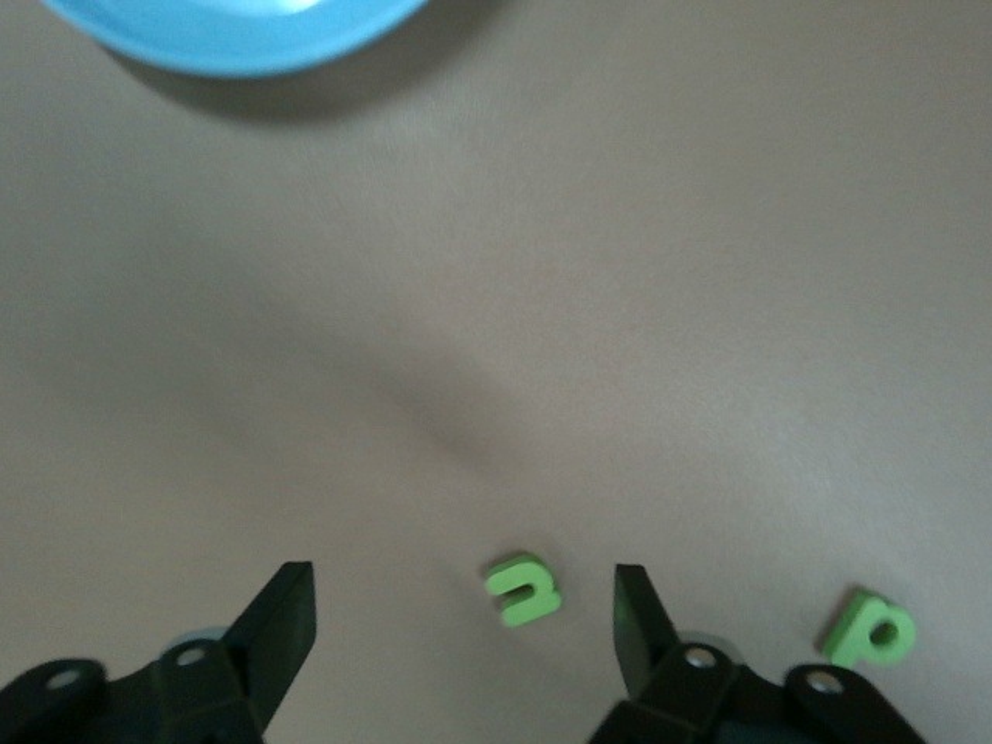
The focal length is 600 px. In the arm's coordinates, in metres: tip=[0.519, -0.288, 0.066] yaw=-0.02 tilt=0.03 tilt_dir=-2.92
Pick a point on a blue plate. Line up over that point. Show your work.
Blue plate: pixel (202, 37)
Where the gripper would land: (479, 522)
Offset right in the image ≈ -0.088 m
Offset up in the image ≈ 0.174 m
Image right, in the arm's axes = (cos(yaw), sin(yaw)) = (cos(-0.02), sin(-0.02)) = (1.000, -0.020)
Image up, in the arm's axes = (-sin(yaw), cos(yaw)) = (0.020, 1.000)
Move = offset right × image right + offset up × image up = -0.088 × (1.000, -0.020) + 0.174 × (0.020, 1.000) = (-0.085, 0.176) m
New position = tip + move = (0.519, -0.288) + (-0.085, 0.176) = (0.434, -0.112) m
Length of the move = √((-0.085)² + 0.176²) = 0.195 m
Lined up already (within 0.02 m)? 0.195 ≥ 0.02, so no
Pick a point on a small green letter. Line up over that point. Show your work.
Small green letter: pixel (521, 580)
Where the gripper would land: (479, 522)
Offset right in the image ≈ 0.016 m
Offset up in the image ≈ -0.022 m
Image right, in the arm's axes = (cos(yaw), sin(yaw)) = (cos(-0.02), sin(-0.02)) = (1.000, -0.020)
Image up, in the arm's axes = (-sin(yaw), cos(yaw)) = (0.020, 1.000)
Move = offset right × image right + offset up × image up = 0.016 × (1.000, -0.020) + (-0.022) × (0.020, 1.000) = (0.016, -0.022) m
New position = tip + move = (0.519, -0.288) + (0.016, -0.022) = (0.535, -0.310) m
Length of the move = √(0.016² + (-0.022)²) = 0.027 m
Lined up already (within 0.02 m)? 0.027 ≥ 0.02, so no
